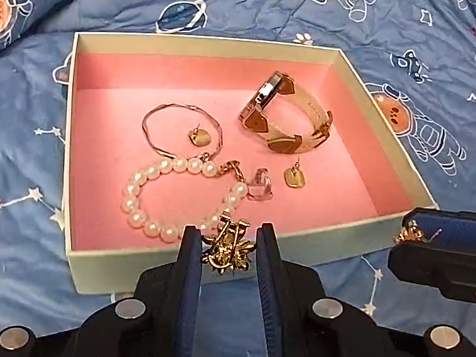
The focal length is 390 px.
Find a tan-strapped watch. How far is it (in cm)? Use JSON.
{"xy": [279, 140], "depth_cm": 25.0}
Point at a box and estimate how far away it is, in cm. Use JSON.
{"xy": [362, 183], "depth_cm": 26.7}
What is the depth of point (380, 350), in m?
0.063
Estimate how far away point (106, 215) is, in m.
0.200
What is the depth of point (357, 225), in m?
0.179
